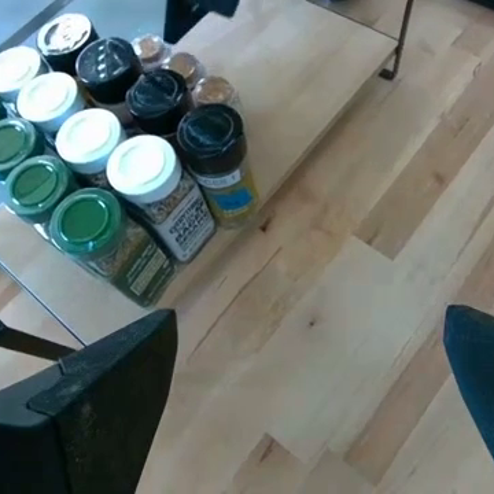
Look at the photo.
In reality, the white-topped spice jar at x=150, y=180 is 3.9 cm wide.
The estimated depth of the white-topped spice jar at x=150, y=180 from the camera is 27.2 cm.
